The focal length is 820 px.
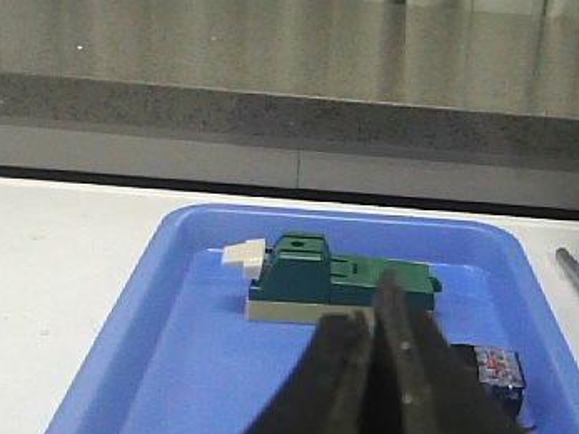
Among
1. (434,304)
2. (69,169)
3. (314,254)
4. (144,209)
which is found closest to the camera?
(314,254)

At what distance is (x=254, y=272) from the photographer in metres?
0.521

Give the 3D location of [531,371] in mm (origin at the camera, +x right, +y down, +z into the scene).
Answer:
(141, 90, 472)

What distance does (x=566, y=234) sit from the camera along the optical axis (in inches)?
27.16

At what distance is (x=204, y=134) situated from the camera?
724mm

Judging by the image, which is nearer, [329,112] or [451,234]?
[451,234]

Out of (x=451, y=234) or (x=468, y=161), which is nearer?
(x=451, y=234)

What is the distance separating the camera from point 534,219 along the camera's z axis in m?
0.720

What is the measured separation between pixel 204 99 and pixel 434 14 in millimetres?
608

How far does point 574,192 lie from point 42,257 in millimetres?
448

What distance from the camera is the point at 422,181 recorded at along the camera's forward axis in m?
0.728

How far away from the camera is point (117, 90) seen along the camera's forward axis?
0.710 m

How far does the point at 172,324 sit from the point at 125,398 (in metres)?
0.088

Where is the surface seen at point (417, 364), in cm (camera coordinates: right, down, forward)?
(1.5, 1.8, 9.8)

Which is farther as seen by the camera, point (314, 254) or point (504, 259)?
point (504, 259)

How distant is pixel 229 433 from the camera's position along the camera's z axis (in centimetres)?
43.3

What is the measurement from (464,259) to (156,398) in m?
0.269

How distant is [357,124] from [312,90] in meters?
0.052

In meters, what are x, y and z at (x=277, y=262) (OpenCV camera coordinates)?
(-0.007, 0.029, 0.517)

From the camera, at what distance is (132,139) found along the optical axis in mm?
732

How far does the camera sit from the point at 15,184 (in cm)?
73.5

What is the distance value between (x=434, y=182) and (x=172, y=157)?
23.5 cm

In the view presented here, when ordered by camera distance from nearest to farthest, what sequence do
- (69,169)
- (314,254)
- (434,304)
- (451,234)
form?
1. (314,254)
2. (434,304)
3. (451,234)
4. (69,169)
